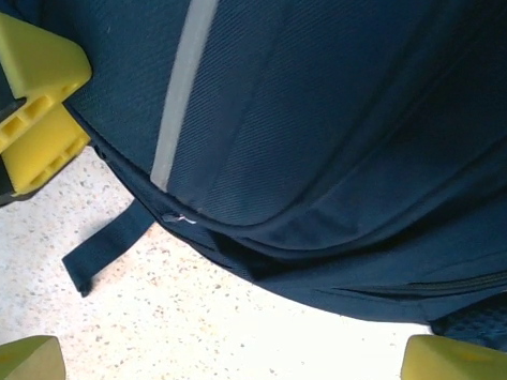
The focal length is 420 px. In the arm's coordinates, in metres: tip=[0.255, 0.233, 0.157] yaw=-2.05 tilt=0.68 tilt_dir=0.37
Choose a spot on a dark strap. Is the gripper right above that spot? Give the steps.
Dark strap: pixel (106, 246)
Going straight down, the gripper lands at: (347, 278)
Error right in the picture: about -0.188 m
Error up in the picture: about -0.004 m
Picture right, in the arm's axes = (cos(yaw), sin(yaw)) = (cos(-2.05), sin(-2.05)) = (-0.461, -0.887)
Picture up, in the arm's axes = (-sin(yaw), cos(yaw)) = (0.887, -0.461)
Move = error right * picture right + error up * picture up = -0.188 * (-0.461, -0.887) + (-0.004) * (0.887, -0.461) = (0.083, 0.169) m
New position = tip + move = (0.255, 0.233) + (0.083, 0.169) = (0.338, 0.402) m
Length of the move = sqrt(0.083^2 + 0.169^2) = 0.188 m
Lined up (within 0.02 m)? 0.188 >= 0.02, so no
